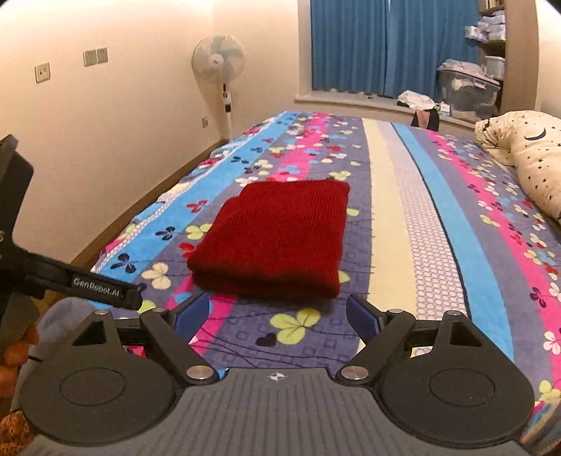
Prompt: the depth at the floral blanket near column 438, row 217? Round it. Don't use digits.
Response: Sixty-four centimetres.

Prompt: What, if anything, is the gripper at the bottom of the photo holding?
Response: It is holding nothing.

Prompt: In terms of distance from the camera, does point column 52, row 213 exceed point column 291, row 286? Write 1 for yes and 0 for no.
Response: 1

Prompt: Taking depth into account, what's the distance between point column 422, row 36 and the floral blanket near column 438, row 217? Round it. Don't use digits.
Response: Two hundred fifty-six centimetres.

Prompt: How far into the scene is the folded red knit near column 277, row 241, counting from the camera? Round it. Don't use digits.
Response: Forty-four centimetres.

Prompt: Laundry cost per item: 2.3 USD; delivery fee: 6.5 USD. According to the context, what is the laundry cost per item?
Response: The laundry cost per item is 2.3 USD.

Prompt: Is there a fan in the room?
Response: Yes, there is.

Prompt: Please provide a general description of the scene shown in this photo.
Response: The photo shows a bedroom with a bed covered in a colorful striped and floral spread, on which a folded dark red cloth lies. A fan stands near the wall, and blue curtains hang at the window in the background. Black gripper parts are visible in the foreground.

